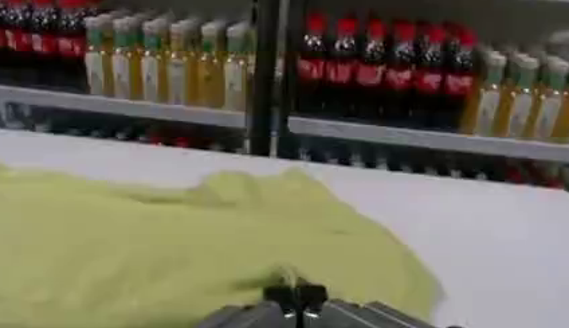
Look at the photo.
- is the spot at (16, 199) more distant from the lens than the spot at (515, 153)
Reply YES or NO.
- NO
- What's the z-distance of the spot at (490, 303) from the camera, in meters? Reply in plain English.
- Maybe 0.359 m.
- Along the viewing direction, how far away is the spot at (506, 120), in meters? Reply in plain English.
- Depth: 1.077 m.
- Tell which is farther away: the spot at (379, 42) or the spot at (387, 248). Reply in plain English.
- It's the spot at (379, 42).
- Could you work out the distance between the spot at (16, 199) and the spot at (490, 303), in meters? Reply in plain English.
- Roughly 0.453 m.
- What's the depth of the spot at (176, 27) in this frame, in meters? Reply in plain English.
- 1.126 m.
